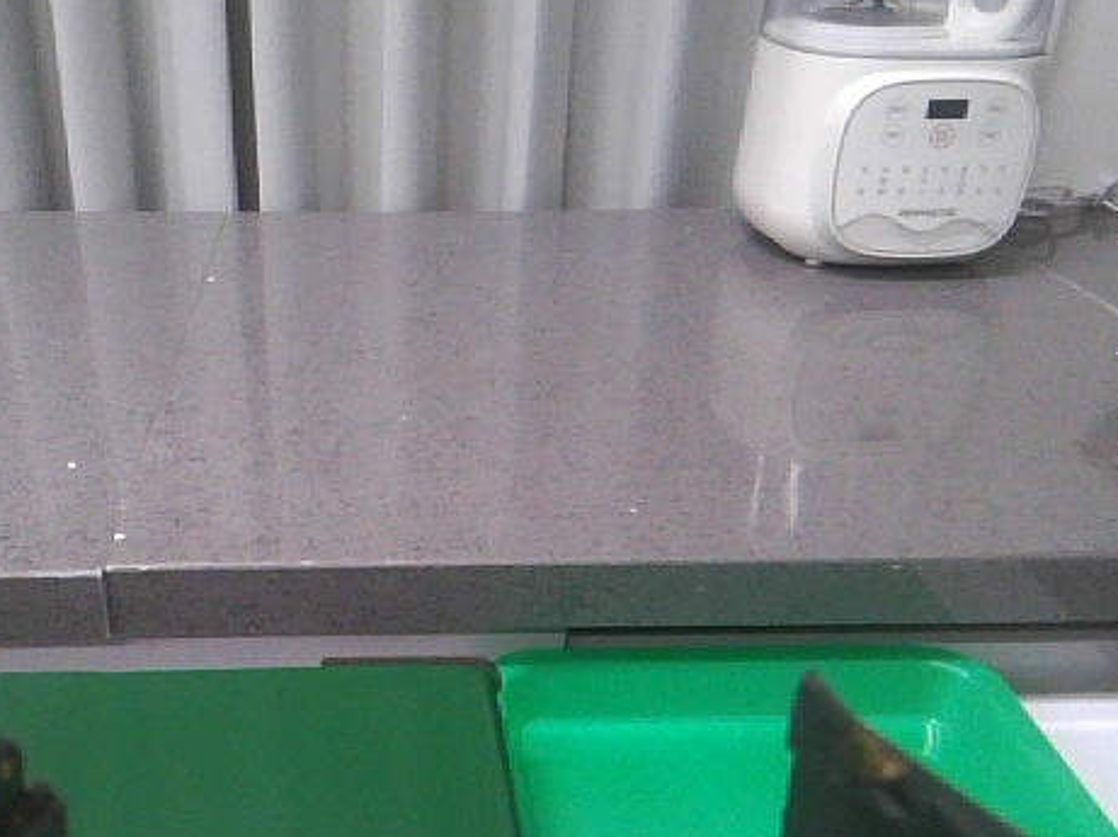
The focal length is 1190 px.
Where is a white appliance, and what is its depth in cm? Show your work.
Position in the image: (891, 127)
Edge pixels: (754, 65), (1036, 114)
Size in the image = sqrt((1036 - 754)^2 + (114 - 65)^2) = 286 px
Real size ≈ 21.2 cm
Distance = focal length * real size / size in the image = 1190 * 21.2 / 286 = 88.2 cm
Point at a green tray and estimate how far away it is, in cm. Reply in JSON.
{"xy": [648, 758], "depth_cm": 59.5}
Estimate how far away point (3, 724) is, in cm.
50.4
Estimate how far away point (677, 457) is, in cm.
67.7
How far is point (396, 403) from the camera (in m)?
0.741
